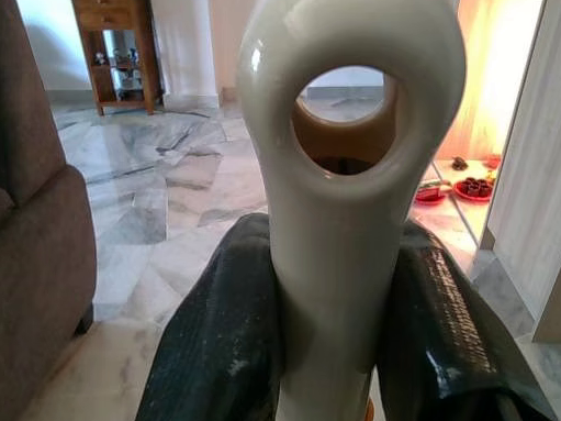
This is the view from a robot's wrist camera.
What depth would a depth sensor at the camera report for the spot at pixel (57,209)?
35 inches

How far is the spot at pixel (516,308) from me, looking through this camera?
46 inches

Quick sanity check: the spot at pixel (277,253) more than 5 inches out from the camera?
nope

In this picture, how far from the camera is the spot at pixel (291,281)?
3 inches

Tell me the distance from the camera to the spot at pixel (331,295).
3 inches

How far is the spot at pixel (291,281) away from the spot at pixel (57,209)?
37 inches

